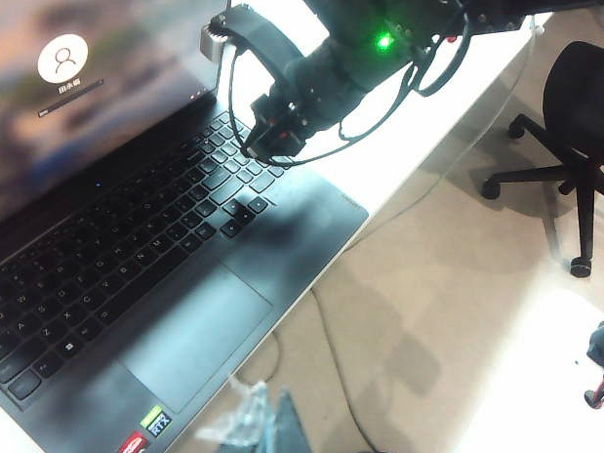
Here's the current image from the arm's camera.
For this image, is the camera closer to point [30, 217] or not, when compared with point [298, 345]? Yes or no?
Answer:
Yes.
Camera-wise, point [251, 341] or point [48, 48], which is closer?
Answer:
Point [48, 48], by the look of it.
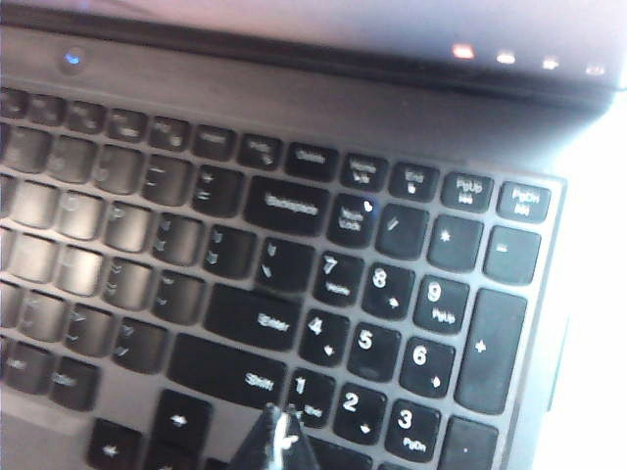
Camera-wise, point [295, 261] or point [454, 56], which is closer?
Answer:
Point [454, 56], by the look of it.
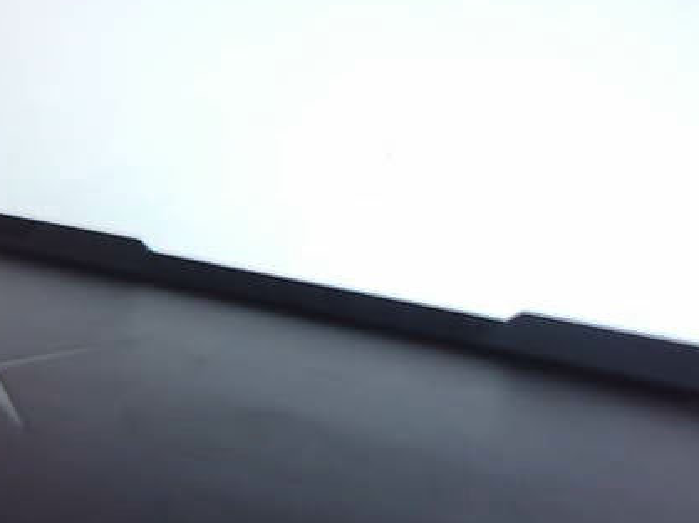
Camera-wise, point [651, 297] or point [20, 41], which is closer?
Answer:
Point [651, 297], by the look of it.
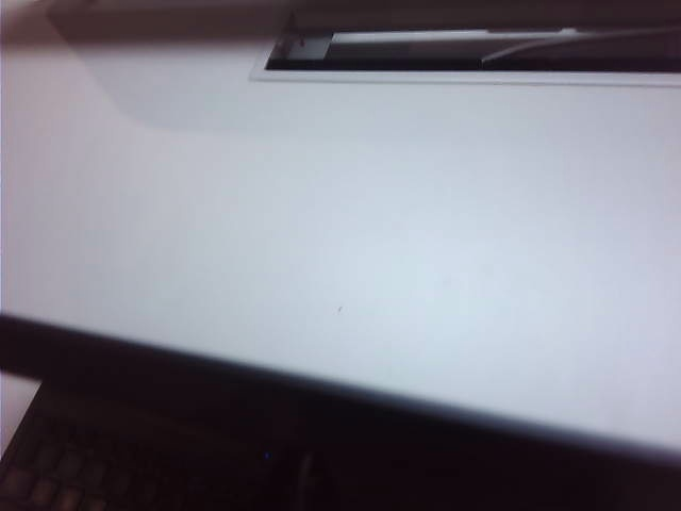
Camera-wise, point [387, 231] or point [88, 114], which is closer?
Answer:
Point [387, 231], by the look of it.
